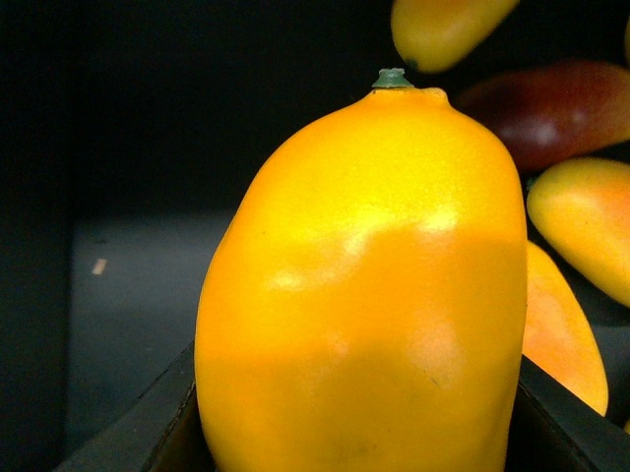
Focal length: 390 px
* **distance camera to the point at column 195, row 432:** 70 mm
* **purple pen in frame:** no
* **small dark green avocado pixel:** not in the image
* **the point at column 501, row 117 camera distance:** 254 mm
